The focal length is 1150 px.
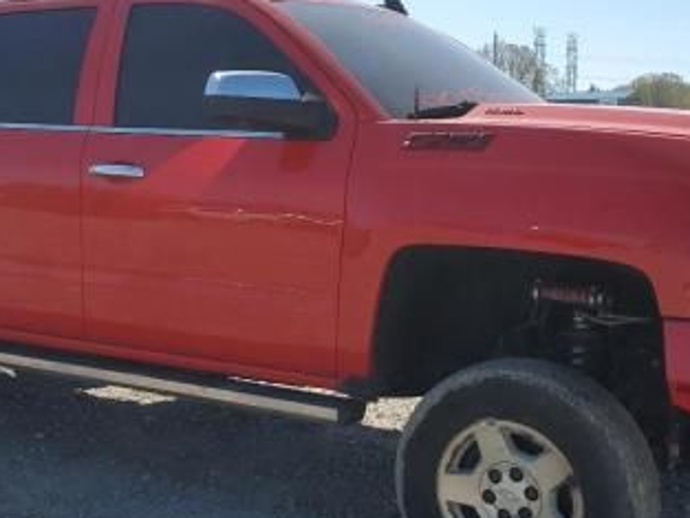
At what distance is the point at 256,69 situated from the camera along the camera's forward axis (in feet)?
14.5

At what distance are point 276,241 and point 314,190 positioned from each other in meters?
0.23

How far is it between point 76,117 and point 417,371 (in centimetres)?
179

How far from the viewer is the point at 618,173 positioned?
11.5 feet

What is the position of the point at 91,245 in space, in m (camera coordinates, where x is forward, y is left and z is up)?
(4.59, 1.02, 0.05)

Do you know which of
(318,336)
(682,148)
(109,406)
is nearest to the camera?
(682,148)

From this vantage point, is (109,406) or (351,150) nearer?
(351,150)

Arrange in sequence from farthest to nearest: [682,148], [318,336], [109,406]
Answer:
[109,406] > [318,336] > [682,148]

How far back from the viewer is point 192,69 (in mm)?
4544

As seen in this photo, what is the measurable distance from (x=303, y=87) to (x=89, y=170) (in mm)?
988

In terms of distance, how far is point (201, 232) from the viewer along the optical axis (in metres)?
4.27

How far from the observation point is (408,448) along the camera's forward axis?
382 cm

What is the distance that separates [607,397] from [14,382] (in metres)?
4.06

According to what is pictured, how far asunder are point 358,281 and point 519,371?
0.65m

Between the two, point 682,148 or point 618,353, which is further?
point 618,353

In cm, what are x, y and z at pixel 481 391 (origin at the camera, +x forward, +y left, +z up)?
(368, -43, -42)

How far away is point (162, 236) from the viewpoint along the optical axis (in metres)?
4.38

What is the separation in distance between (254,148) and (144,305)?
79cm

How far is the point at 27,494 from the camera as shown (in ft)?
15.4

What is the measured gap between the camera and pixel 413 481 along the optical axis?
12.5 feet

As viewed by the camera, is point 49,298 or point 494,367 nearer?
point 494,367

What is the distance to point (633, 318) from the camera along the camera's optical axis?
3.77 m

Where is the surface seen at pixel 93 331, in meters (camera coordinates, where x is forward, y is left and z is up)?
(4.69, 1.04, -0.30)
